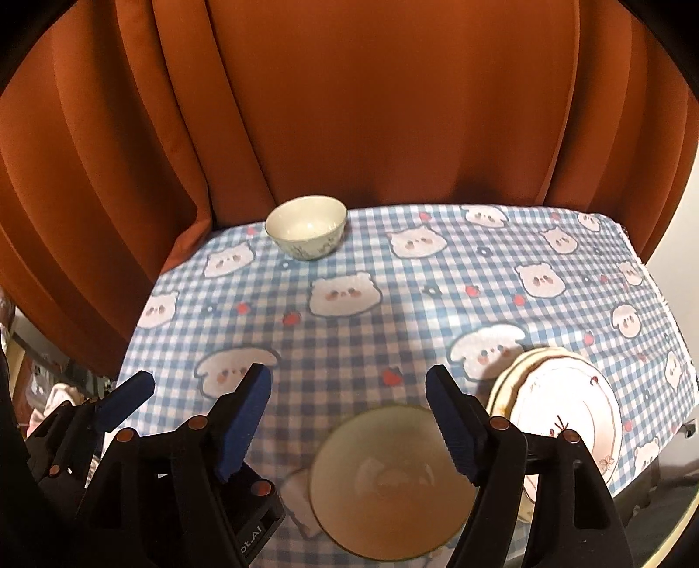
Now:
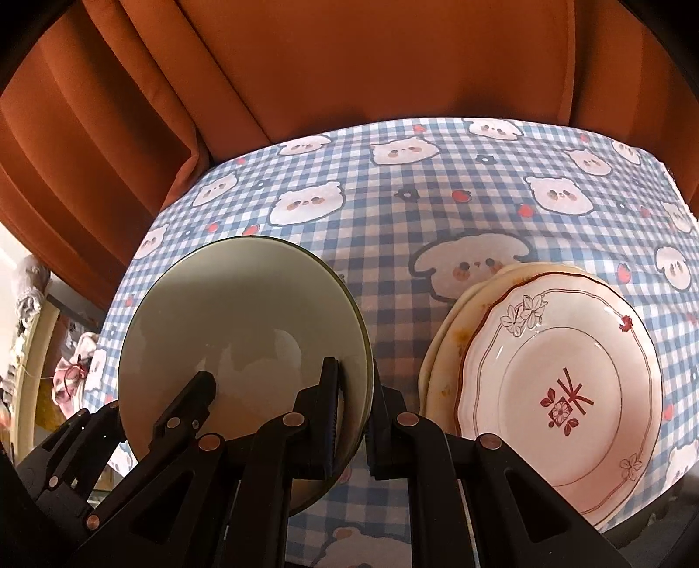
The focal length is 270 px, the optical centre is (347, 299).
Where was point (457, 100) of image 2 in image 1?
[454, 186]
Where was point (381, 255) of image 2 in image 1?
[424, 349]
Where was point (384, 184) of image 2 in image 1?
[410, 279]
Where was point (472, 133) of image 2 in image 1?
[469, 222]
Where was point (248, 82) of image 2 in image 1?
[272, 152]
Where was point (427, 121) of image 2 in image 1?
[431, 208]
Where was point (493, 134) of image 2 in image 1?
[485, 222]
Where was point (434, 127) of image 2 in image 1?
[437, 215]
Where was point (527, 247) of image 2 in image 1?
[523, 333]
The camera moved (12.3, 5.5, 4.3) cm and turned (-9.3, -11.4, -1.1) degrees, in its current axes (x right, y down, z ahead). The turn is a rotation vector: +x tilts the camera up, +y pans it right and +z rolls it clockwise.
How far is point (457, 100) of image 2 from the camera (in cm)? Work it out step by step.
Same point in image 1: (454, 186)
Lens distortion: too large to triangulate
Depth ≈ 34.4 cm
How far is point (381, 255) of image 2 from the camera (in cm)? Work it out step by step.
Same point in image 1: (424, 349)
Lens distortion: small
Corrected for the turn = (424, 349) rotated by (9.3, 11.4, 1.1) degrees = (484, 309)
Parallax in x = 484 − 381 = 103 px
Pixels from centre = 484 − 347 = 137 px
Depth = (focal length × move right − pixels from centre × move ahead) / parallax = (270 × 12.3 − 137 × 4.3) / 103 = (3321 − 589.1) / 103 = 2731.9 / 103 = 26.5 cm
